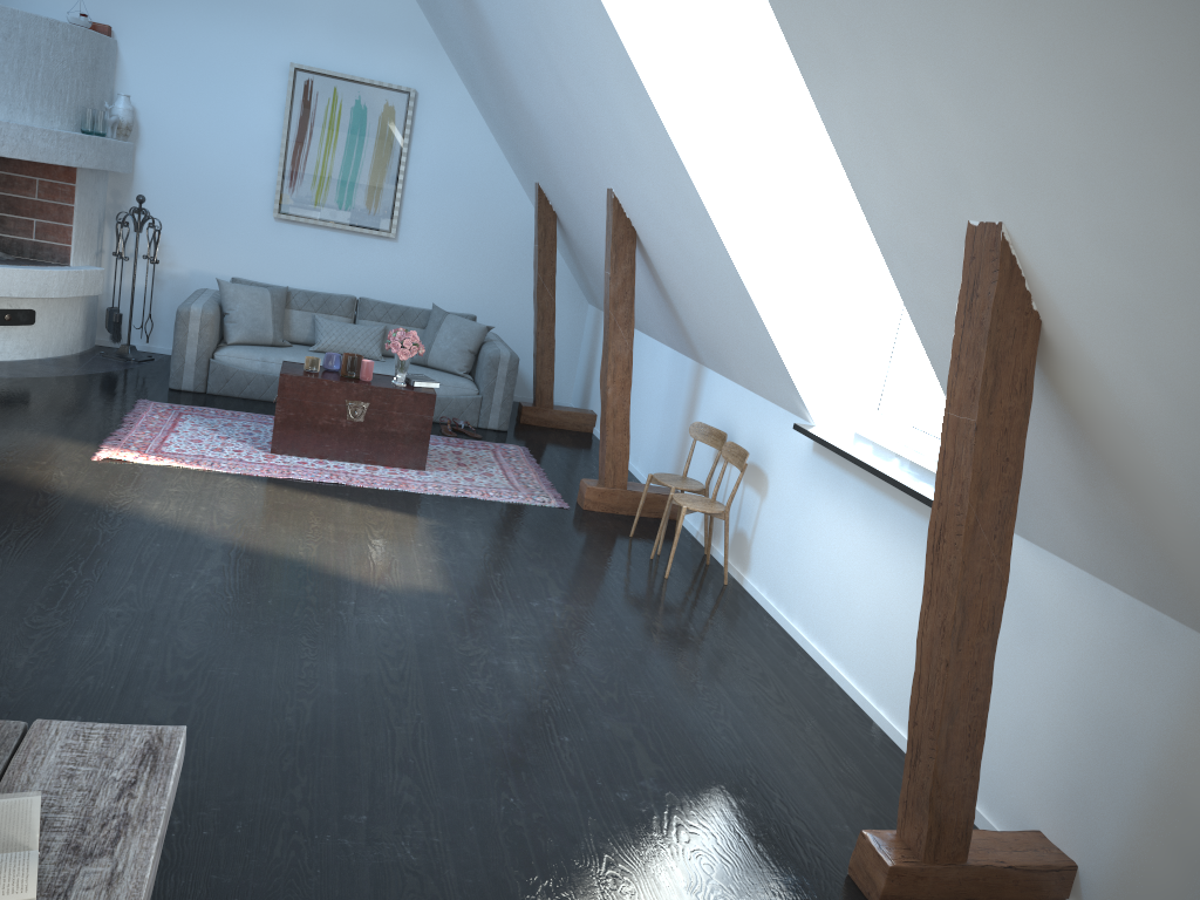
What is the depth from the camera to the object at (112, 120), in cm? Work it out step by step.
Edge pixels: (111, 105), (111, 138)
True size across the line of sight ≈ 24.1 cm
Size in pixels = 138 − 105 = 33 px
Focal length ≈ 1040 px
Distance = focal length × true size ÷ size in pixels = 1040 × 24.1 ÷ 33 = 759.5 cm
